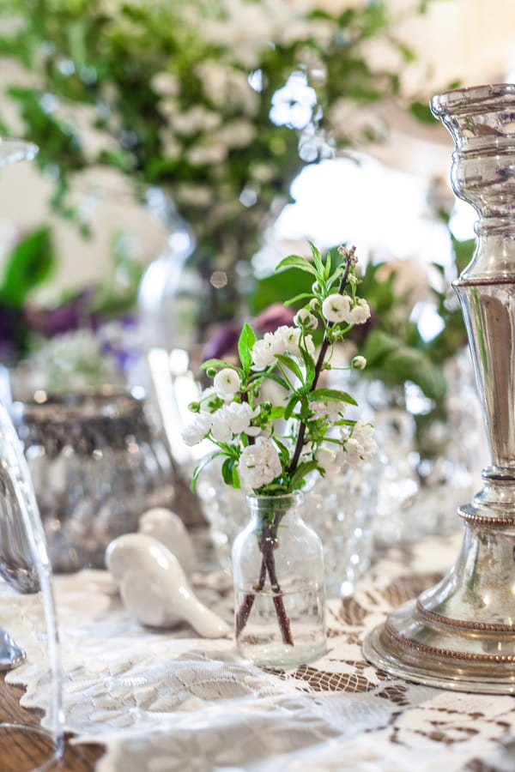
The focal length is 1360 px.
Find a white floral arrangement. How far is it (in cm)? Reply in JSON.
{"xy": [301, 404], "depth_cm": 72.9}
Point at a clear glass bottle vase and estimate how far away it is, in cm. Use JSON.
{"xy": [278, 584], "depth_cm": 73.6}
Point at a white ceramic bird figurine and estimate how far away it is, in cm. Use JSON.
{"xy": [158, 586], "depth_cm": 80.0}
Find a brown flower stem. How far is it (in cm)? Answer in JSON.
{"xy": [270, 535], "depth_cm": 73.7}
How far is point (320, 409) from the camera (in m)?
0.73
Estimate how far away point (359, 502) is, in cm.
87.9
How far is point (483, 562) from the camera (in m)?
0.72
